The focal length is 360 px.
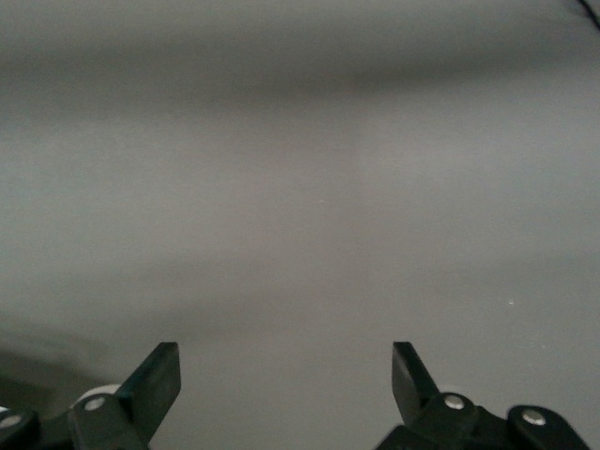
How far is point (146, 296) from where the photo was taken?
0.511 m

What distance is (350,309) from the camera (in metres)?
0.515

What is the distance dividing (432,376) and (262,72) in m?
0.489

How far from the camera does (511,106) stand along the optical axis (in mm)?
469

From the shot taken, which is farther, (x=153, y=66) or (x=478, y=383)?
(x=478, y=383)

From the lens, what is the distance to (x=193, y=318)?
20.33 inches

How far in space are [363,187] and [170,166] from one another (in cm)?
25.8

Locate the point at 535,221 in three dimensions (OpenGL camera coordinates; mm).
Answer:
(320, 6, -494)

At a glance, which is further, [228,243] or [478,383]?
[478,383]

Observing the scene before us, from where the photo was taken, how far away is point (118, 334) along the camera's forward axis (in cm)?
52.0

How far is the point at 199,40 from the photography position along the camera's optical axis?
454 millimetres

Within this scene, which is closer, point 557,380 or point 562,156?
point 562,156

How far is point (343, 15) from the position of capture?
0.450 m

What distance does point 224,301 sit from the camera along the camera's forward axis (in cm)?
51.2

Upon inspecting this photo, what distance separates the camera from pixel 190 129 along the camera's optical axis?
0.473 m

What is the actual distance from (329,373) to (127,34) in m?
0.533

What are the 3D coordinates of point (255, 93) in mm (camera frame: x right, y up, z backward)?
(-61, 171, -465)

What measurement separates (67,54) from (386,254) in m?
0.490

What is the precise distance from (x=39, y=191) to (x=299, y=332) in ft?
1.329

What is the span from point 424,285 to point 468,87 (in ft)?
0.883

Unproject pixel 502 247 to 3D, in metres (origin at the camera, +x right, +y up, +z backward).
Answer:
(0.278, -0.029, -0.500)
